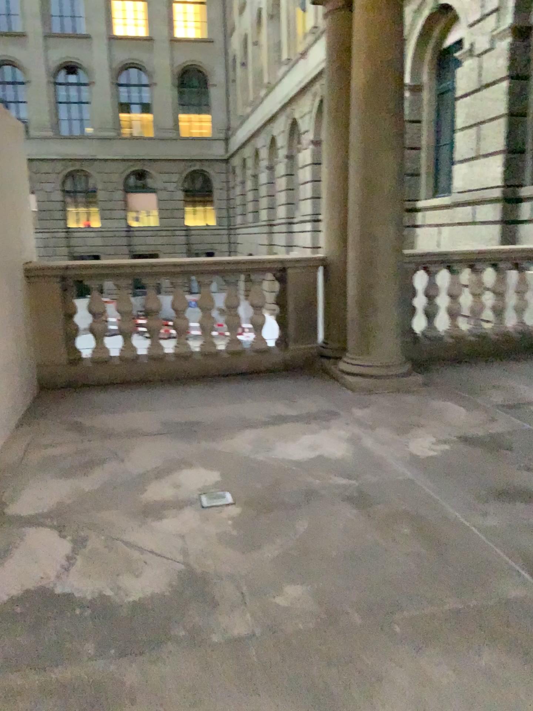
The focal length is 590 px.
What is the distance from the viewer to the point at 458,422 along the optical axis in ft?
12.3

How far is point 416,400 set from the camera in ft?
13.8

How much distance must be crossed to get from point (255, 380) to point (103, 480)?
6.81 ft

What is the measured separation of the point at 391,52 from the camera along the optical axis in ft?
13.3

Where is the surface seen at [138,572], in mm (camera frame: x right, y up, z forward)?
(-457, -809, 2127)

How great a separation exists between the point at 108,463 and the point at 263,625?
162 cm

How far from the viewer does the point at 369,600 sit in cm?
194

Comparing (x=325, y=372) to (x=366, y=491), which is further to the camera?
(x=325, y=372)

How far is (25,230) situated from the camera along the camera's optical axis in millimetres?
4352

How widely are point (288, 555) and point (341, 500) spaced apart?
55cm

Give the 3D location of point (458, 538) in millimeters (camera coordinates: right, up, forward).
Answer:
(758, -752, 2320)

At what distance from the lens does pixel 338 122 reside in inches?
189

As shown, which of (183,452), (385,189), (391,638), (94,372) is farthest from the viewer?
(94,372)

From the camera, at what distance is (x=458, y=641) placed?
5.70 feet

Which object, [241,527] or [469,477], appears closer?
[241,527]

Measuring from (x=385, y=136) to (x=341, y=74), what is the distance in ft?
3.10

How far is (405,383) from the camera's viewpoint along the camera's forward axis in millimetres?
4582

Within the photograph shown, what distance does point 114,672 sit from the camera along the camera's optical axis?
1.64 m

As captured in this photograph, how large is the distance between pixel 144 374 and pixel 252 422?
1.39m

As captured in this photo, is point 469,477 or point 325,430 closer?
point 469,477

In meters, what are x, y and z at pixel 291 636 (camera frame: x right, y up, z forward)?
(0.08, -0.87, 1.77)

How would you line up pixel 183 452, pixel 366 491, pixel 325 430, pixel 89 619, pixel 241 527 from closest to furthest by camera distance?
1. pixel 89 619
2. pixel 241 527
3. pixel 366 491
4. pixel 183 452
5. pixel 325 430

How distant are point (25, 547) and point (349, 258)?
305 cm
